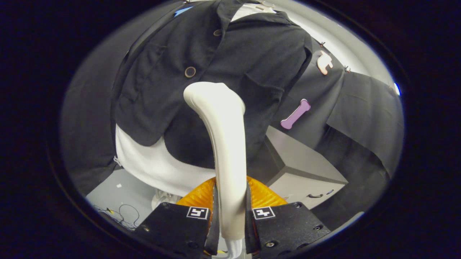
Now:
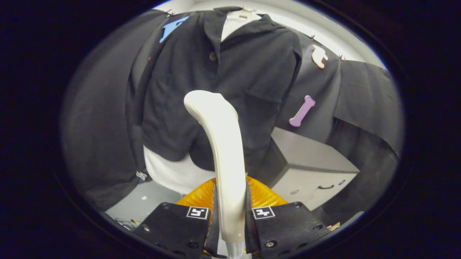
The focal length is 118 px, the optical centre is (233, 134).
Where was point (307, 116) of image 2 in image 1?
[300, 120]
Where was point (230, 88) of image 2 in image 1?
[229, 66]
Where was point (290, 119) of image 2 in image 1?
[282, 120]
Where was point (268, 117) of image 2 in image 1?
[266, 107]
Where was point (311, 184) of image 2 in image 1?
[302, 191]
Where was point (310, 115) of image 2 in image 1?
[303, 120]
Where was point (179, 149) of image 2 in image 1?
[153, 131]
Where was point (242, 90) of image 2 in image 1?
[242, 70]
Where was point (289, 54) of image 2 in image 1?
[299, 48]
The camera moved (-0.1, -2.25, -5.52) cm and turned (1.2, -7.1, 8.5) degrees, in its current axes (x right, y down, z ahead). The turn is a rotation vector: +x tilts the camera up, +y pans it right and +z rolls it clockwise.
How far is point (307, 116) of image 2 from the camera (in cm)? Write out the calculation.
In image 1: (300, 120)
Lens distortion: too large to triangulate
Estimated depth ≈ 81.8 cm
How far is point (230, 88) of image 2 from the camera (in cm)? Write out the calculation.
In image 1: (229, 66)
Lens distortion: too large to triangulate
Estimated depth ≈ 23.6 cm
